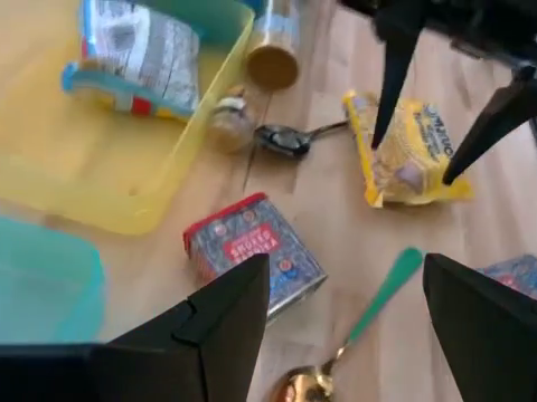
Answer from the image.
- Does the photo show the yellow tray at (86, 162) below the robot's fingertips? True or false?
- False.
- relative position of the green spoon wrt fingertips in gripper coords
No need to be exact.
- 0.02 m to the left, 0.14 m down and 0.09 m forward.
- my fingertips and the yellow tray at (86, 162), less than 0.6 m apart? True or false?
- true
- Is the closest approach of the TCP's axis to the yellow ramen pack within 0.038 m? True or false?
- false
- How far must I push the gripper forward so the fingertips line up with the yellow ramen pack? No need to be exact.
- 0.24 m or so.
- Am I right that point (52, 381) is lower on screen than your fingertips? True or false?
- True.
